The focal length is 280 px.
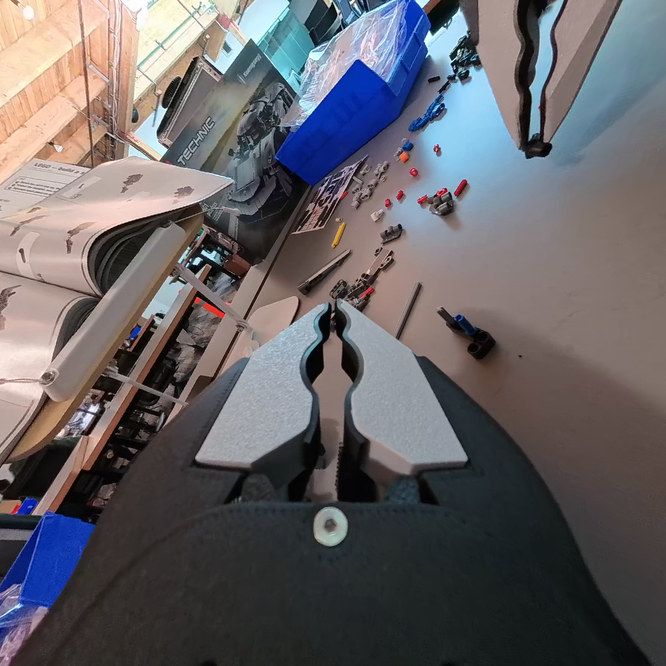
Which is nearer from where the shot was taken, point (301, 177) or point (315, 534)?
point (315, 534)

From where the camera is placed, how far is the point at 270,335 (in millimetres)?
398

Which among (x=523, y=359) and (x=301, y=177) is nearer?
(x=523, y=359)

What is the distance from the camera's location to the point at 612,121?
17.3cm

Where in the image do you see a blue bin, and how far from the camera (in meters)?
(357,119), 0.484 meters

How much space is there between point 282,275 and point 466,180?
1.088ft

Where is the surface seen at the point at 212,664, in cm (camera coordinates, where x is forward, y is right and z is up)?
(3.6, -1.6, -4.3)

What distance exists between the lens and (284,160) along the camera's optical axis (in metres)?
0.614

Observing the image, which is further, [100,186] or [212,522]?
[100,186]

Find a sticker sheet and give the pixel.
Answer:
[326,202]

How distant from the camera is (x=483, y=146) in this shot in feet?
0.843

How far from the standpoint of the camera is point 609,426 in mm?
109

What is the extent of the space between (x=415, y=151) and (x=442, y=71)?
0.185 m

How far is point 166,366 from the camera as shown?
2.928 meters

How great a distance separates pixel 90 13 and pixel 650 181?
6.403 meters

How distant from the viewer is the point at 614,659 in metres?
0.039

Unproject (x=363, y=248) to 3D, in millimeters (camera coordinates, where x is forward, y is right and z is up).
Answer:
(331, 36, 100)

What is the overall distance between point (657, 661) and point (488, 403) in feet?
0.287

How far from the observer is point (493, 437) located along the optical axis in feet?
0.226
